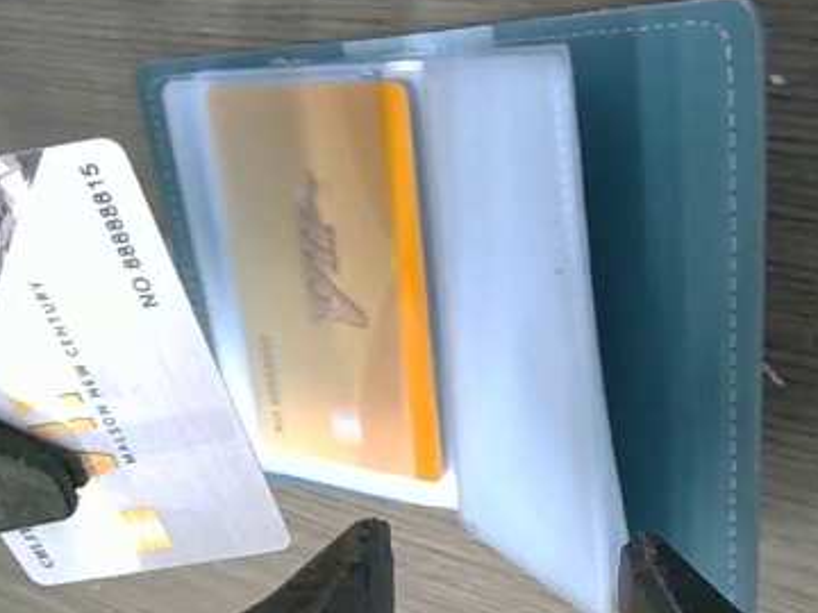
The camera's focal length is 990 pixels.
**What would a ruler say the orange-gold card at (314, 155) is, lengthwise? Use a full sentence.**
The maximum extent of the orange-gold card at (314, 155) is roughly 8.4 centimeters.

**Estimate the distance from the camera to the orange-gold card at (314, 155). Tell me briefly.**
The depth at the orange-gold card at (314, 155) is 20.4 centimeters.

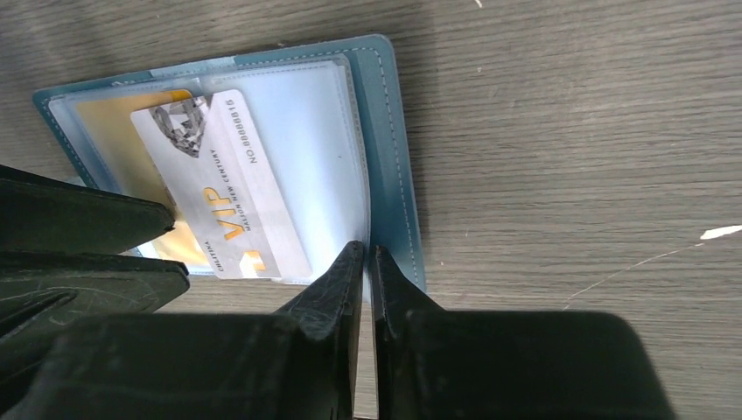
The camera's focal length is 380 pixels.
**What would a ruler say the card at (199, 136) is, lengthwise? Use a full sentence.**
The maximum extent of the card at (199, 136) is roughly 8.5 centimeters.

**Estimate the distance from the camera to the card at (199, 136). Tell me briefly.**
The depth at the card at (199, 136) is 14.8 centimeters.

